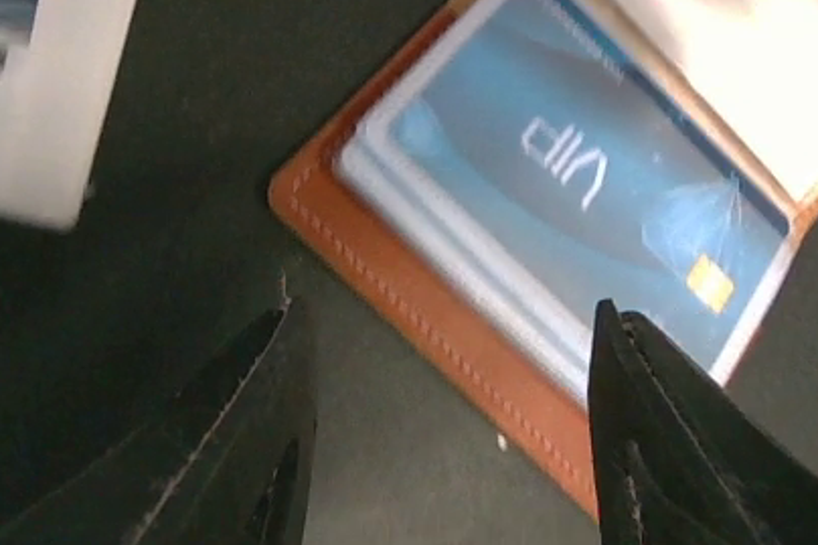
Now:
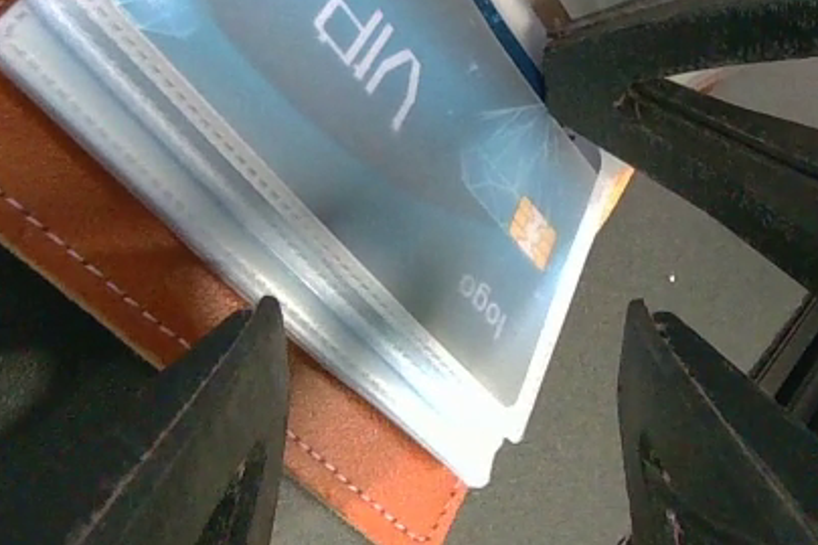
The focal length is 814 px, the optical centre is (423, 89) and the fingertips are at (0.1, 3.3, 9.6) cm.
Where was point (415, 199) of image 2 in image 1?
[600, 255]
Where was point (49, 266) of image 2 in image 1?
[372, 294]
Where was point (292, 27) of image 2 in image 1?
[505, 143]
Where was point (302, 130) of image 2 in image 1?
[513, 211]
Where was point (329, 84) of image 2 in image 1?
[532, 179]
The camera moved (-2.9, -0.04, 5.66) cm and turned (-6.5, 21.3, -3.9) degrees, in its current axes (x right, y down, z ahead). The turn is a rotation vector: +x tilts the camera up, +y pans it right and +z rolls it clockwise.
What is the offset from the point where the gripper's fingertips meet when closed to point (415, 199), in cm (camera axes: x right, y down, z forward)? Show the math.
Same point in image 1: (600, 255)
Lens distortion: small
With the camera's turn undone = (600, 255) rotated by (6.5, -21.3, 3.9) degrees = (285, 160)
Disparity in x = 285 - 415 = -130 px
Pixels from centre = 285 - 423 = -138 px
Depth = (focal length * move right - pixels from centre * move ahead) / disparity = (814 * (-2.9) - (-138) * 5.66) / (-130) = (-2360.6 - (-781.08)) / (-130) = -1579.52 / (-130) = 12.2 cm
Right of the camera = (x - centre x) * depth / focal length = (415 - 423) * 12.2 / 814 = -0.1 cm
Down from the camera = (y - centre y) * depth / focal length = (199 - 89) * 12.2 / 814 = 1.6 cm
From the fingertips = (right, down, depth) - fingertips = (-0.1, 1.6, 12.2) - (0.1, 3.3, 9.6) = (-0.2, -1.7, 2.6) cm
Is that point where the fingertips would close? no
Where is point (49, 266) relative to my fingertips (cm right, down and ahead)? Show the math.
Same point in image 1: (372, 294)
Lens distortion: small
With the camera's turn undone = (372, 294) rotated by (6.5, -21.3, 3.9) degrees = (38, 198)
Disparity in y = 198 - 266 = -68 px
Pixels from centre = 198 - 89 = 109 px
Depth = (focal length * move down - pixels from centre * move ahead) / disparity = (814 * (-0.04) - 109 * 5.66) / (-68) = (-32.56 - 616.94) / (-68) = -649.5 / (-68) = 9.6 cm
Right of the camera = (x - centre x) * depth / focal length = (49 - 423) * 9.6 / 814 = -4.4 cm
Down from the camera = (y - centre y) * depth / focal length = (266 - 89) * 9.6 / 814 = 2.1 cm
From the fingertips = (right, down, depth) - fingertips = (-4.4, 2.1, 9.6) - (0.1, 3.3, 9.6) = (-4.5, -1.2, 0.0) cm
Is that point where the fingertips would close? maybe
